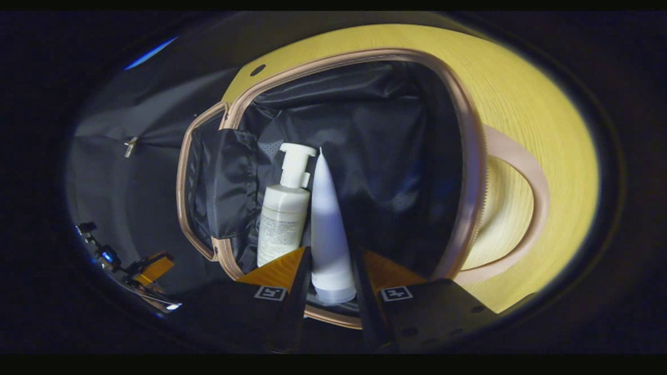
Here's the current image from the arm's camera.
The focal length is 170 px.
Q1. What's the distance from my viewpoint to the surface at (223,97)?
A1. roughly 0.340 meters

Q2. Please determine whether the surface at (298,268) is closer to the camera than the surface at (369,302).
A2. no

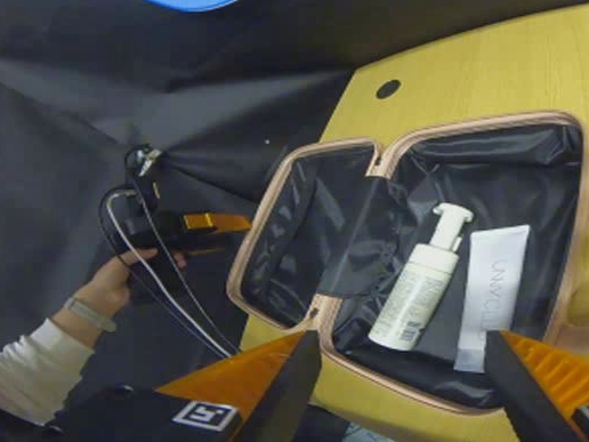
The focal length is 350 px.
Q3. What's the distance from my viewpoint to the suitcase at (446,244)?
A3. roughly 0.310 meters

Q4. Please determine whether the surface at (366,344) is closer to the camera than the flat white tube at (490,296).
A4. no

